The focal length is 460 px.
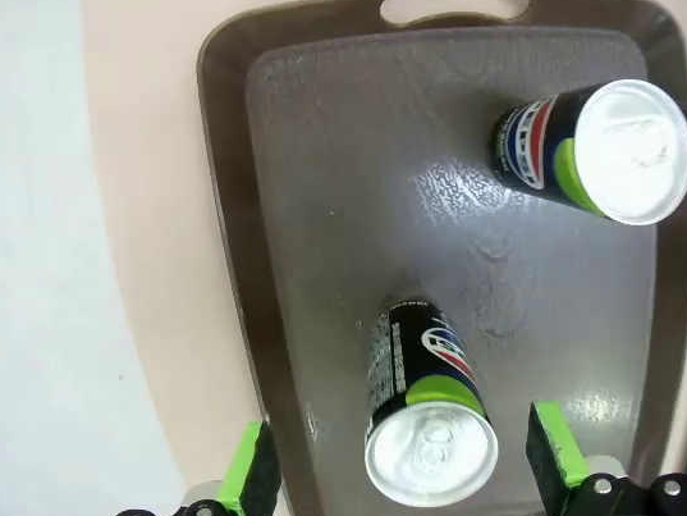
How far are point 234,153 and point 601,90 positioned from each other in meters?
0.19

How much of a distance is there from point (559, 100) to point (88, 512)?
504 mm

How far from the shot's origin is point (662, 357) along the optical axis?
270 mm

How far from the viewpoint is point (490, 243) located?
0.27 metres

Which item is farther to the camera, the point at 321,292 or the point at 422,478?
the point at 321,292

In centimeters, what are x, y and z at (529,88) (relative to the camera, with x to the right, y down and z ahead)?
(10.6, -9.9, 24.3)

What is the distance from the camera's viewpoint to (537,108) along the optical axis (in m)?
0.18

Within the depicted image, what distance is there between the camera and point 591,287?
26.8 centimetres

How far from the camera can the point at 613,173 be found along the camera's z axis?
139mm

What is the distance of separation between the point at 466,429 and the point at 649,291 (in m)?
0.20

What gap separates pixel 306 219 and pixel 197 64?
0.11 metres

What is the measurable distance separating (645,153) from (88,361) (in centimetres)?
36.5

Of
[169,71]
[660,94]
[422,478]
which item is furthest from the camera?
[169,71]

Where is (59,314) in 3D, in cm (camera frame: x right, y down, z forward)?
(-21.4, 3.9, 30.2)

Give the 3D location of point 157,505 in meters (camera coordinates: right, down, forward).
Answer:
(-0.166, 0.213, 0.344)

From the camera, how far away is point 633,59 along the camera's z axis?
233 millimetres

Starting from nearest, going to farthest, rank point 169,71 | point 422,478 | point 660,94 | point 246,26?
point 660,94
point 422,478
point 246,26
point 169,71

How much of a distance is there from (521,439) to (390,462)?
0.578 feet

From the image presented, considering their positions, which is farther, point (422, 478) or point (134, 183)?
point (134, 183)

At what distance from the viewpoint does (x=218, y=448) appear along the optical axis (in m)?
0.32

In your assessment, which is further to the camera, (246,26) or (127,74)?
(127,74)

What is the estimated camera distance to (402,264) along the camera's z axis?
0.27 metres

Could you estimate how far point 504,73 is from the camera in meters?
0.24
